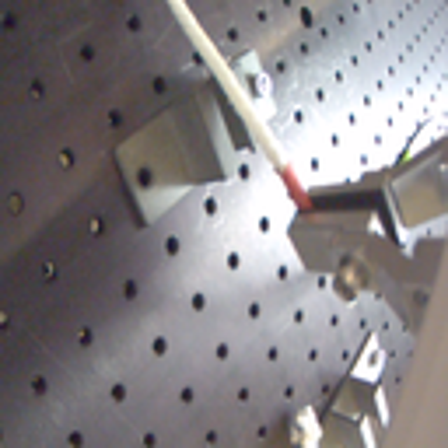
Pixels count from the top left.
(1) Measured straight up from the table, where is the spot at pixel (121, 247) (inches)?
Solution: 0 inches
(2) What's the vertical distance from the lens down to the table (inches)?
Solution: 6 inches
